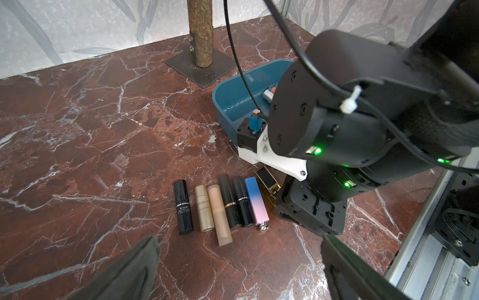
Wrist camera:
The gap from the gripper tips to the dark metal plate at (x=203, y=76) is around 418 mm.
The gap from the gripper tips to the dark teal storage box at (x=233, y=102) is around 330 mm.
